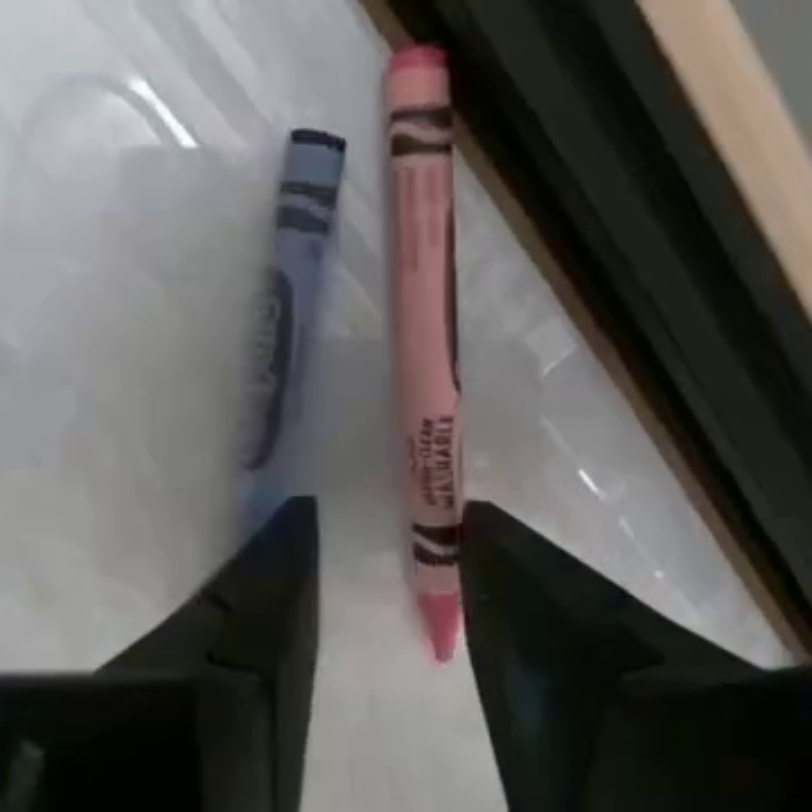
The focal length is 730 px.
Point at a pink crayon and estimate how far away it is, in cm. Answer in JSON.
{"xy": [422, 429], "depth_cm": 10.2}
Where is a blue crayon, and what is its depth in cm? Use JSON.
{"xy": [274, 339], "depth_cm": 9.7}
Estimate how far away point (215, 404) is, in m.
0.102
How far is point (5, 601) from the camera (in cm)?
10.4
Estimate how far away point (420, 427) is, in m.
0.102
